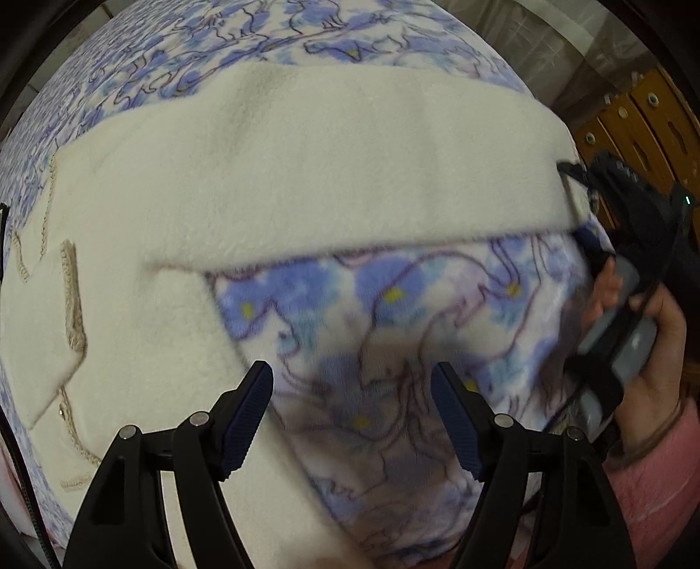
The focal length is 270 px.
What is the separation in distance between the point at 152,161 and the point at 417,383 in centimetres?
29.7

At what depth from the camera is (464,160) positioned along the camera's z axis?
0.175 metres

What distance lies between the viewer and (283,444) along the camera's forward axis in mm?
172

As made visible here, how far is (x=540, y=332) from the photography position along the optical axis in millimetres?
171

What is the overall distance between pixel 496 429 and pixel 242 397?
85 mm

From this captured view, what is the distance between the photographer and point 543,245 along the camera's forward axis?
0.171 meters

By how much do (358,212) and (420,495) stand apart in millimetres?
225

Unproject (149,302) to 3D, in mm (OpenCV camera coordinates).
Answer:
(-162, 4, 177)

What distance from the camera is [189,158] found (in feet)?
0.581

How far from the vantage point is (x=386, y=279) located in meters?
0.175

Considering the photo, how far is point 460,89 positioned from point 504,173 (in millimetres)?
94

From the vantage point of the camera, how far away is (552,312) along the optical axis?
17.2cm

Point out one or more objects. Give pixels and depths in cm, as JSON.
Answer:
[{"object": "cream cardigan", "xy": [174, 209], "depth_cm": 17.8}, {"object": "flowered blanket", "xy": [393, 314], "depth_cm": 17.4}]

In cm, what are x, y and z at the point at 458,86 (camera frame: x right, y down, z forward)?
(10.1, -19.4, 17.7)

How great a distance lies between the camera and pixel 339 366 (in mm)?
174
